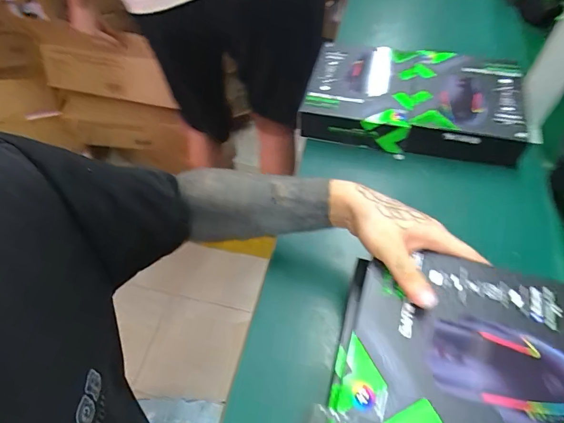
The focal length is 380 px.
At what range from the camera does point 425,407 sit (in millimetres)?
277

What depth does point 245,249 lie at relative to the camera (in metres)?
1.274

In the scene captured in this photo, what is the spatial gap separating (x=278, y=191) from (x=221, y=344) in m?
0.847

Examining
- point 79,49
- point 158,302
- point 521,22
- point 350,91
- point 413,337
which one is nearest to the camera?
point 413,337

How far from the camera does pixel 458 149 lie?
1.737 ft

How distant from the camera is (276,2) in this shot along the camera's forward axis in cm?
55.6

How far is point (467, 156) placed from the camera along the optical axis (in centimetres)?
53.4

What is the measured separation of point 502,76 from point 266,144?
69.7cm

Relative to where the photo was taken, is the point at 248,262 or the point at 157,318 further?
the point at 248,262

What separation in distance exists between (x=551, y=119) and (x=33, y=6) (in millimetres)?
1264

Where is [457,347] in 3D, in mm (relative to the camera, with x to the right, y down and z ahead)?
(140, 109, 301)

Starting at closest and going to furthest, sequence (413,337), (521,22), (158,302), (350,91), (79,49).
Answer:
(413,337) < (350,91) < (521,22) < (79,49) < (158,302)

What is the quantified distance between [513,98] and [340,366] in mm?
453

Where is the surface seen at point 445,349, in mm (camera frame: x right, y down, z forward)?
(131, 111, 301)

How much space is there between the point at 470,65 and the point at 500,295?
40.0 cm

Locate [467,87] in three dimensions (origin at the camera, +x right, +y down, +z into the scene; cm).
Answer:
(27.8, -18.6, 56.4)

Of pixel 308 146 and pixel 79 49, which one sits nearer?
pixel 308 146

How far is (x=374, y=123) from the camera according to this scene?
526mm

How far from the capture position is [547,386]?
0.912 feet

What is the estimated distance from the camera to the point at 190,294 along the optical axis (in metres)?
1.202

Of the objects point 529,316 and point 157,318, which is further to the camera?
point 157,318

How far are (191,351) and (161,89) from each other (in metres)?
1.044

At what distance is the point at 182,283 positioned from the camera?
1.219 metres
